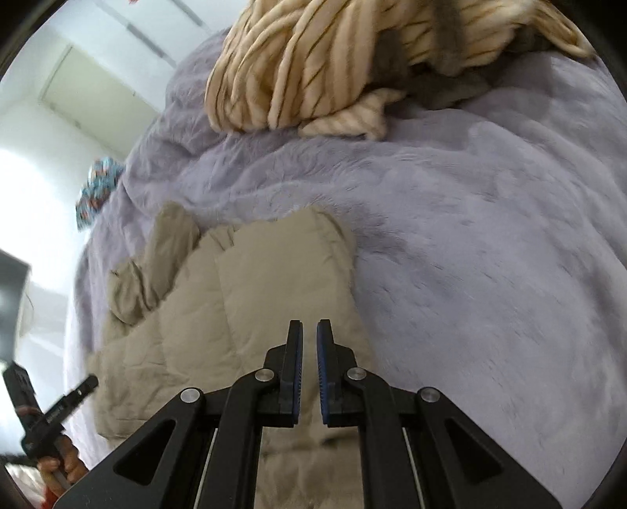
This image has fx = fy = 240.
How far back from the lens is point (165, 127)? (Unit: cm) 45.2 cm
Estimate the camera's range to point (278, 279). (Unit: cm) 17.5 cm
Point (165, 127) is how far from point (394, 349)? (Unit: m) 0.653 m
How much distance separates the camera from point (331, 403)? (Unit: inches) 2.5 in
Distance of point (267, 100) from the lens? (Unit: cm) 27.0 cm
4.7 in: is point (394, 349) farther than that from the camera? yep
